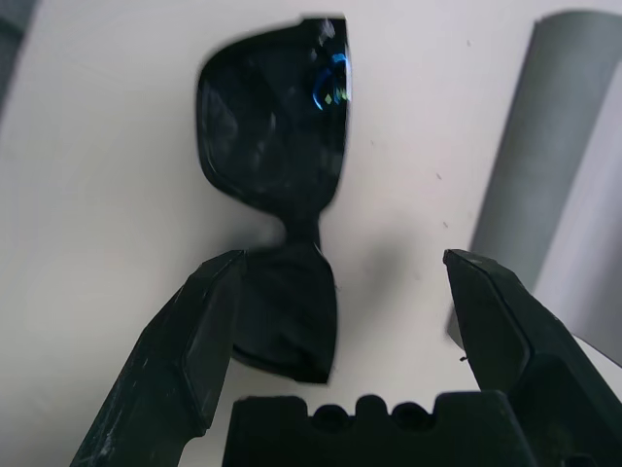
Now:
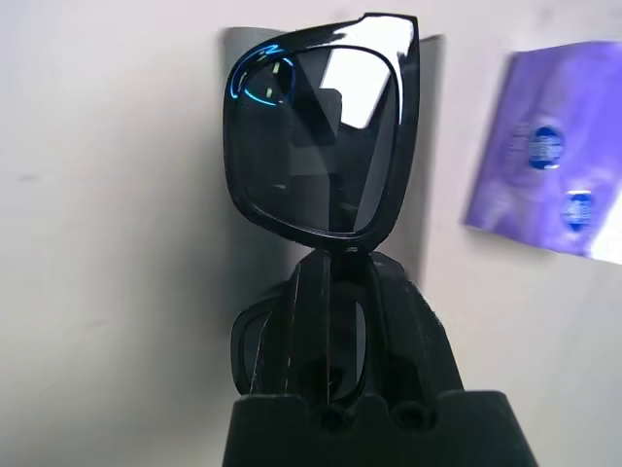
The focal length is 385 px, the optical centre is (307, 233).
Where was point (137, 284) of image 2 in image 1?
[369, 265]
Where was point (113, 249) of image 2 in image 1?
[361, 226]
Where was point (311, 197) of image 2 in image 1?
moved
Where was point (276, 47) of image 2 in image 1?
moved
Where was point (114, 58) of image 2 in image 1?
[425, 31]
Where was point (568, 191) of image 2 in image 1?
out of view
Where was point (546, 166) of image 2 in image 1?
out of view
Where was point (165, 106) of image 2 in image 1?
[452, 89]
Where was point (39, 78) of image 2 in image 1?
[357, 42]
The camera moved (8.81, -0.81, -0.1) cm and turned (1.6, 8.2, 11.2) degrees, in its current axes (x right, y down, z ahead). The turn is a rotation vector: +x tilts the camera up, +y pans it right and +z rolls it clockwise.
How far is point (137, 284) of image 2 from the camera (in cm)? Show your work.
In image 1: (369, 265)
Lens distortion: small
Corrected for the turn = (369, 265) rotated by (-1.6, -8.2, -11.2) degrees = (320, 268)
Shift in x = 320 - 137 = 183 px
Pixels from centre = 320 - 307 = 13 px
Depth = (focal length × move right - pixels from centre × move ahead) / shift = (385 × 8.81 - 13 × (-0.1)) / 183 = (3391.85 - (-1.3)) / 183 = 3393.15 / 183 = 18.5 cm
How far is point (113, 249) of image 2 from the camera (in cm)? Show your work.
In image 1: (361, 226)
Lens distortion: small
Corrected for the turn = (361, 226) rotated by (-1.6, -8.2, -11.2) degrees = (305, 232)
Shift in x = 305 - 113 = 192 px
Pixels from centre = 305 - 307 = -2 px
Depth = (focal length × move right - pixels from centre × move ahead) / shift = (385 × 8.81 - (-2) × (-0.1)) / 192 = (3391.85 - 0.2) / 192 = 3391.65 / 192 = 17.7 cm
